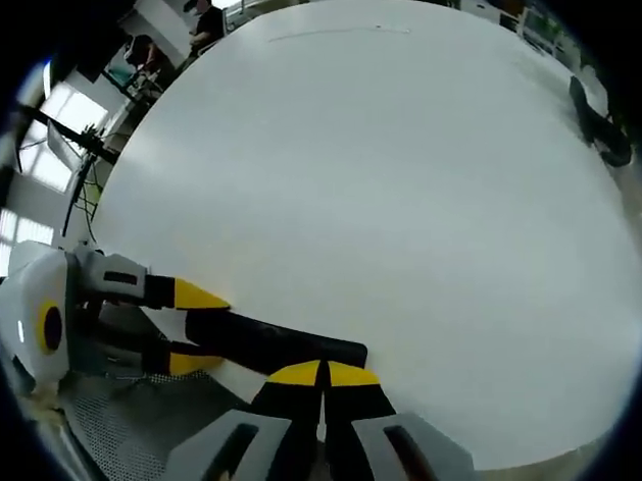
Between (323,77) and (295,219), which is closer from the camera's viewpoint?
(295,219)

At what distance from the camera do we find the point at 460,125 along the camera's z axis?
0.502 feet

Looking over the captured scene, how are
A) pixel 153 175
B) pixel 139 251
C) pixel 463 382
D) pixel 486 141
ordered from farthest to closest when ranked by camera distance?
pixel 153 175 → pixel 139 251 → pixel 486 141 → pixel 463 382

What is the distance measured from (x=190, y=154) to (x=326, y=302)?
0.267 metres

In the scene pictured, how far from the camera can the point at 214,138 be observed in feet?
0.771

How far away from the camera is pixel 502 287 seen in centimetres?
11.2

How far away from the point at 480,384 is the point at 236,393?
0.644 feet

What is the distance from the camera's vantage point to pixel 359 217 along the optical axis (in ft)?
0.506

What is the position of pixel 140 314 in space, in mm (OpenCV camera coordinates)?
(-235, 90, 194)

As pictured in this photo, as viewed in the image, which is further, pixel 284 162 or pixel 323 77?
pixel 323 77

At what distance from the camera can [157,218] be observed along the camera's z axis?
0.748ft

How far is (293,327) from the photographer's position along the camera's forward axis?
14.5 cm

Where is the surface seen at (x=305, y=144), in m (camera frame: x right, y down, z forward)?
(-0.014, -0.091, 0.187)

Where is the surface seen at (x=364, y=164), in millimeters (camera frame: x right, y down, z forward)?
(35, -62, 165)

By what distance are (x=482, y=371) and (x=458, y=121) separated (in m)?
0.217

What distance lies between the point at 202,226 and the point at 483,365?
27.3 cm

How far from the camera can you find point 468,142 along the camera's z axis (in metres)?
0.147

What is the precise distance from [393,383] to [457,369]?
47 mm

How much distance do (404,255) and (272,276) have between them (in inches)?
3.87

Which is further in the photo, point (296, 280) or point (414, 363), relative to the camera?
point (296, 280)

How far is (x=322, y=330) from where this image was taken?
0.139 m

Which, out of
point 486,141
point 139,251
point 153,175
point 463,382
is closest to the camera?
point 463,382

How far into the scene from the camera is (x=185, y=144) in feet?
0.848
